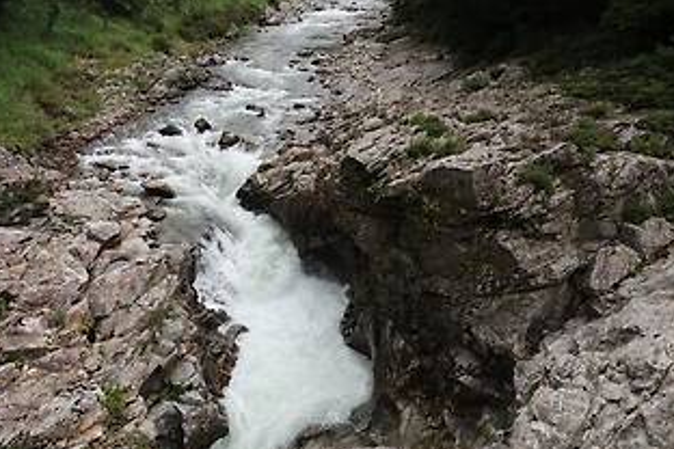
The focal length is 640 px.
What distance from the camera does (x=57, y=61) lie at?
24460 millimetres

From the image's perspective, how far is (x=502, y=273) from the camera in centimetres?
1202

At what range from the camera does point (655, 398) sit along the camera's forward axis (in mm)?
8382

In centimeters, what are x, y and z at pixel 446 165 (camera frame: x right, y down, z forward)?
(197, -120, 1300)

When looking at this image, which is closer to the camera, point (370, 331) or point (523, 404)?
point (523, 404)

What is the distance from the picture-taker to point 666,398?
8.28 meters

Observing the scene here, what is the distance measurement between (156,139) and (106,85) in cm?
610

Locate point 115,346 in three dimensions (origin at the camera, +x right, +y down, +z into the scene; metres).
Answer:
(-3.92, 2.15, 10.98)

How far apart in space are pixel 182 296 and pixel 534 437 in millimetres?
7448

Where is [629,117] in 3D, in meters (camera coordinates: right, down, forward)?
(5.46, -2.16, 13.73)

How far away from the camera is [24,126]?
19298mm

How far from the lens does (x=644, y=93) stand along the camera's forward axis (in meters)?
14.2

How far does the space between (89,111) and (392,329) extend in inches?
591

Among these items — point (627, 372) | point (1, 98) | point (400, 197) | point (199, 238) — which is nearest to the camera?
point (627, 372)

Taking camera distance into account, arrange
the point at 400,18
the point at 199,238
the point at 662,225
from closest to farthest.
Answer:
the point at 662,225 → the point at 199,238 → the point at 400,18

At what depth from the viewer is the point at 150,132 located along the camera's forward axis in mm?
22006

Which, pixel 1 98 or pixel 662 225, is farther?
pixel 1 98

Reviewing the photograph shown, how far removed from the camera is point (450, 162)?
13.1m

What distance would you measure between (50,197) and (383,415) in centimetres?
886

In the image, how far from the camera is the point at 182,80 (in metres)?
28.1

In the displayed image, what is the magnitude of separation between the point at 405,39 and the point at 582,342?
2389 centimetres

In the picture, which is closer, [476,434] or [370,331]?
[476,434]

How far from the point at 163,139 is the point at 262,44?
1938cm
